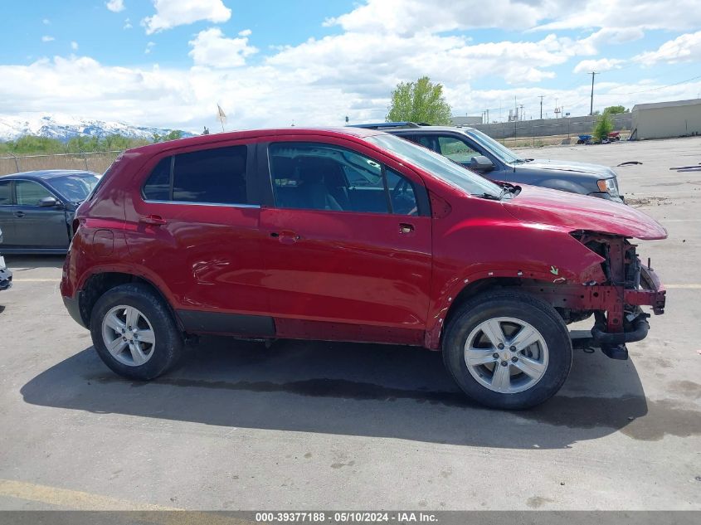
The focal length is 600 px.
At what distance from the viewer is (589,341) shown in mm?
4270

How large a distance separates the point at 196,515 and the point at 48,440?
1573 mm

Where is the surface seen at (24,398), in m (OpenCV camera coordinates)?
(-2.65, 1.10, 4.91)

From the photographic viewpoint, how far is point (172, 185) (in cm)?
481

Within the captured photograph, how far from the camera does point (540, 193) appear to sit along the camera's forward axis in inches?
190

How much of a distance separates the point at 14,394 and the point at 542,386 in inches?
165

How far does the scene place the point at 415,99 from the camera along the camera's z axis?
59531 millimetres

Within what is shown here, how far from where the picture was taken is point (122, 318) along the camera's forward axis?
16.5ft

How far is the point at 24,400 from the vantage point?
192 inches

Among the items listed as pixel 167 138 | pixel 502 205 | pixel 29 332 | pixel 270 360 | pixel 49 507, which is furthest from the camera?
pixel 167 138

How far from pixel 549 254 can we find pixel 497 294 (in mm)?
438

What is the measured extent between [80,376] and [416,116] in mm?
56375

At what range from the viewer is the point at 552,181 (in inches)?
333

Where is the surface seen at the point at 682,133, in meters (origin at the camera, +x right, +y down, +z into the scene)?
(34.00, -13.17, 61.91)

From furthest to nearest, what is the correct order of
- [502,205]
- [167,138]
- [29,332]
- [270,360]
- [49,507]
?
[167,138] > [29,332] > [270,360] > [502,205] > [49,507]

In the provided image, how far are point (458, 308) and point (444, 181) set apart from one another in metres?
0.91

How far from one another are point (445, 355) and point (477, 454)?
757mm

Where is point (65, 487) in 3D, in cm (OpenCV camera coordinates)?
(-169, 134, 359)

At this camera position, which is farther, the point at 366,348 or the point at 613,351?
the point at 366,348

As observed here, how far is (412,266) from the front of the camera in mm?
4133

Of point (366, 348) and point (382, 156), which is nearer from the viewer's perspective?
point (382, 156)

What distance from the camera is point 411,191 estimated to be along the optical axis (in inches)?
167

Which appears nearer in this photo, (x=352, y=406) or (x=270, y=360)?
(x=352, y=406)
